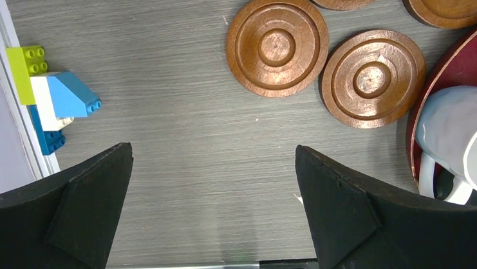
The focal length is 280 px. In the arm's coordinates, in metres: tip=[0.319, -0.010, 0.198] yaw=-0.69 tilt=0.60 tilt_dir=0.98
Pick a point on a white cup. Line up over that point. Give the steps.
White cup: at (459, 133)
Spot straight below the gripper: (225, 89)
Gap right in the image: about 0.211 m
Gap up in the image: about -0.023 m
Image right, in the arm's axes = (cos(yaw), sin(yaw)) = (cos(-0.69), sin(-0.69)) = (0.771, -0.637)
Image up, in the arm's axes = (-sin(yaw), cos(yaw)) = (0.637, 0.771)
Move = gap right * image right + gap up * image up = 0.211 * (0.771, -0.637) + (-0.023) * (0.637, 0.771) = (0.148, -0.152) m
Target = tip + move = (0.319, -0.010) + (0.148, -0.152) = (0.467, -0.162) m
Distance to move = sqrt(0.148^2 + (-0.152)^2) = 0.212 m
Lined up to begin with (within 0.02 m)? 0.212 >= 0.02, so no
